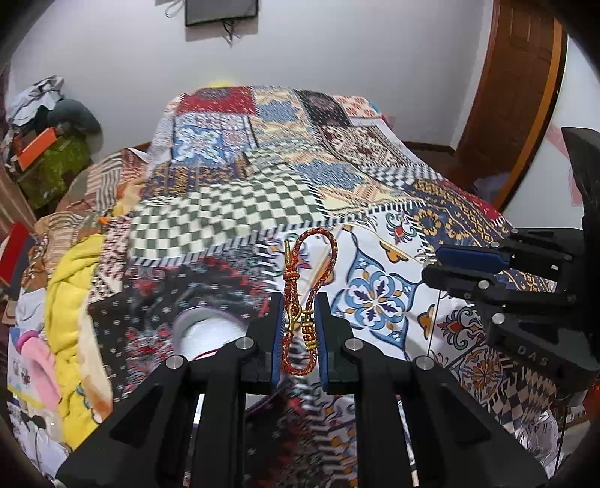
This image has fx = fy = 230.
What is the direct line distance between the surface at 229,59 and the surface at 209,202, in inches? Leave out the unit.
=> 49.9
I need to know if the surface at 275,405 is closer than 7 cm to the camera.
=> No
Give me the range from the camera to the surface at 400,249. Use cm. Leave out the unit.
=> 26.4
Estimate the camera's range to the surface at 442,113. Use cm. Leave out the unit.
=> 157.9
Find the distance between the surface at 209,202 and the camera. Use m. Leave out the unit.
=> 0.291
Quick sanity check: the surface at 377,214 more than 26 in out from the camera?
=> No
